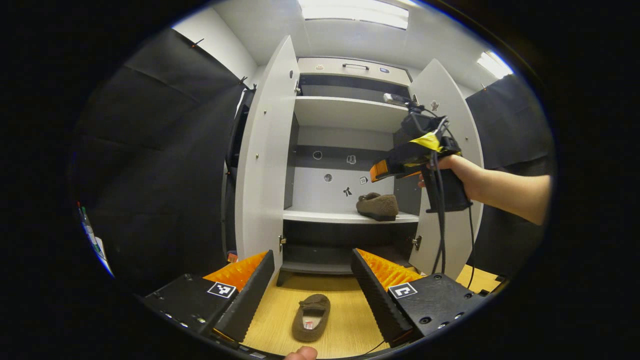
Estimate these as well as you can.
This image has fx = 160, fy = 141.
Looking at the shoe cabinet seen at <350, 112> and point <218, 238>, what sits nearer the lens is the shoe cabinet seen at <350, 112>.
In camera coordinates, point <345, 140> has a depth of 77.8 centimetres.
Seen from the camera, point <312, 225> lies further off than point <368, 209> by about 21.4 centimetres.
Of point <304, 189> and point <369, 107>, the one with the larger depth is point <304, 189>.
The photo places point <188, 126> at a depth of 54.1 centimetres.
